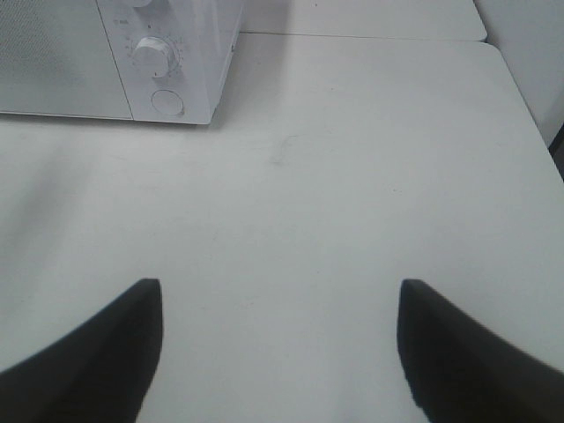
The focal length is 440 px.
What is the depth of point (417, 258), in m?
0.42
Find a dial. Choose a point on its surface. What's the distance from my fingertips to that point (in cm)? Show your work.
Where the fingertips would meet: at (283, 309), depth ≈ 12.0 cm
Dial: at (153, 53), depth ≈ 43.8 cm
Ahead = object depth − fingertip depth = 43.8 − 12.0 = 31.8 cm
Right of the fingertips ≈ -12.8 cm
Down from the fingertips ≈ -17.1 cm
Straight-line distance = √(ahead² + right² + down²) = √(31.8² + (-12.8)² + (-17.1)²) = 38.3 cm
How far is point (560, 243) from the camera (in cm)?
43.2
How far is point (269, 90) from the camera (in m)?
0.60
